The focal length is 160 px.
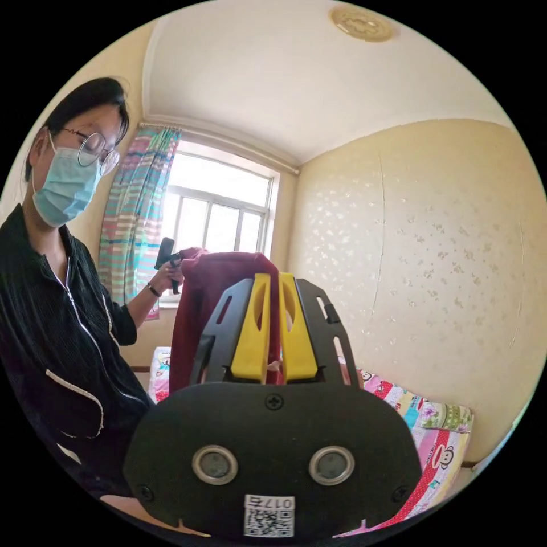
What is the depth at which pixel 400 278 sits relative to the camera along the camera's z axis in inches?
41.12

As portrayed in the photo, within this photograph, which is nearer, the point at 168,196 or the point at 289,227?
the point at 168,196

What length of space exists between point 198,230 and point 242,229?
603mm

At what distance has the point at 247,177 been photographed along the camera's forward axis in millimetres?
2033

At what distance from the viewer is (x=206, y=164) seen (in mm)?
1699

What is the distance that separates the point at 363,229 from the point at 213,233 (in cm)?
171.5

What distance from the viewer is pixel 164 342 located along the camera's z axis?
156.9 cm

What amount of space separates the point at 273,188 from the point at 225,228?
915 millimetres

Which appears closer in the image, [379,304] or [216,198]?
[379,304]

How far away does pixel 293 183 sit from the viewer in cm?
210.4

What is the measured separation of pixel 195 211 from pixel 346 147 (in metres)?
1.979

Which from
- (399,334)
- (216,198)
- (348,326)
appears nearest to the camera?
(399,334)

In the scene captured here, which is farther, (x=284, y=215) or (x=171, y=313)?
(x=284, y=215)

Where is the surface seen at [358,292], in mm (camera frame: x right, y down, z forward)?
(790, 122, 1365)

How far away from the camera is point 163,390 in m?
0.732

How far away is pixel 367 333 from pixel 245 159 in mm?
2411

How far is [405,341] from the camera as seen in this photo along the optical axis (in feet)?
3.125

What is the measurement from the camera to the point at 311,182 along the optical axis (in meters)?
1.873

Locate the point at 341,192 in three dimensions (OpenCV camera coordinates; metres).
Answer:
(0.736, -0.936, 1.501)

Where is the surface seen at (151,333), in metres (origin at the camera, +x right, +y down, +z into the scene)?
(-1.447, 0.642, 1.485)

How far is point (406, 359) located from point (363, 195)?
1.522 m

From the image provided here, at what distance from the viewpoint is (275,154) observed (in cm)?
184.3

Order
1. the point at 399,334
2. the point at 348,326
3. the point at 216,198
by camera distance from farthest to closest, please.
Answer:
the point at 216,198
the point at 348,326
the point at 399,334
